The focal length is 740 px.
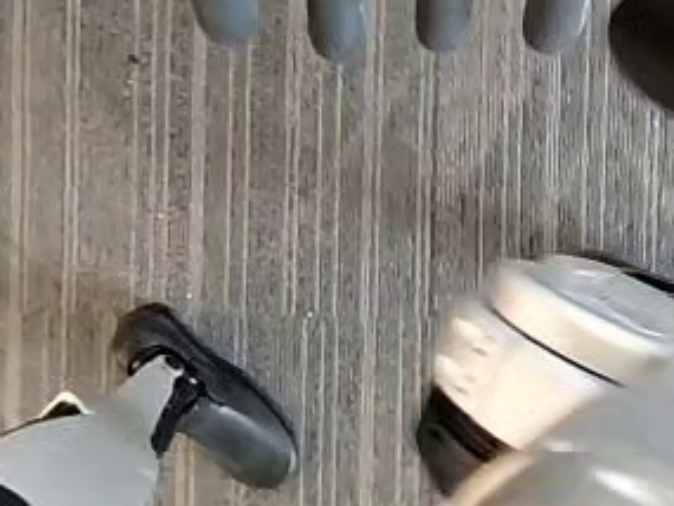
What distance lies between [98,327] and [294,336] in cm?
15.8

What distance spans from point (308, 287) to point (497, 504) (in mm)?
417

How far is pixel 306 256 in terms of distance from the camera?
595 mm

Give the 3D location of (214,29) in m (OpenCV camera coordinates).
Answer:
(-0.029, -0.054, 0.179)

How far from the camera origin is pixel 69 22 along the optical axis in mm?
610

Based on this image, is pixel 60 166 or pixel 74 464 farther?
pixel 60 166

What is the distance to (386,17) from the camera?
0.568m

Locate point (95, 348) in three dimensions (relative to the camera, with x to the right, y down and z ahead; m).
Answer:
(-0.189, 0.074, 0.633)

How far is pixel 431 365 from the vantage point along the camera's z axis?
58.1cm

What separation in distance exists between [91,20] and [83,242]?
6.96 inches

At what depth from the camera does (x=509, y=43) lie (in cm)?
55.1

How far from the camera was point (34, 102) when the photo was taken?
0.622m

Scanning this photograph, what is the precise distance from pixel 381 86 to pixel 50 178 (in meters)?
0.275

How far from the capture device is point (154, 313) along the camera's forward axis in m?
0.609

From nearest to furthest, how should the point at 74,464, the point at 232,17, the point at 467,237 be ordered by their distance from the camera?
the point at 232,17
the point at 74,464
the point at 467,237

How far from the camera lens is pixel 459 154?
565 millimetres

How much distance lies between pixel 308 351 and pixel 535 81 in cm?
27.7

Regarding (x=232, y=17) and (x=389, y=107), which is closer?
(x=232, y=17)

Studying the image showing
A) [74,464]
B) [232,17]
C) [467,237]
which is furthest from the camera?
[467,237]

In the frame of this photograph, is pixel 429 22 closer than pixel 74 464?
Yes

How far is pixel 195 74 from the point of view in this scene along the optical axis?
1.963ft

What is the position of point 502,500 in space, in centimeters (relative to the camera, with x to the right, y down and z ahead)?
(4.1, 6.1, 18.5)

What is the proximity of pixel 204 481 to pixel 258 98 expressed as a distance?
1.006ft
